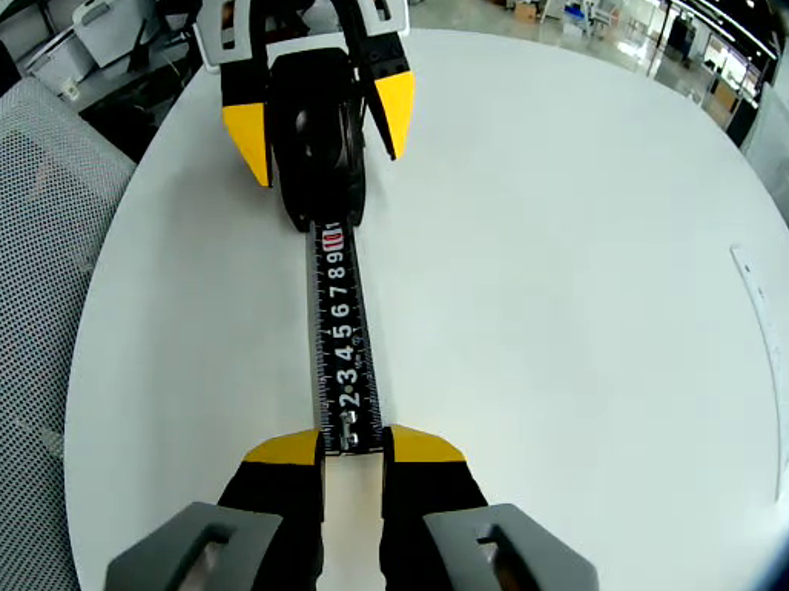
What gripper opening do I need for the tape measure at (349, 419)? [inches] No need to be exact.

Around 1in

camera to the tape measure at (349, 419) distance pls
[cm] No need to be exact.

Around 12cm

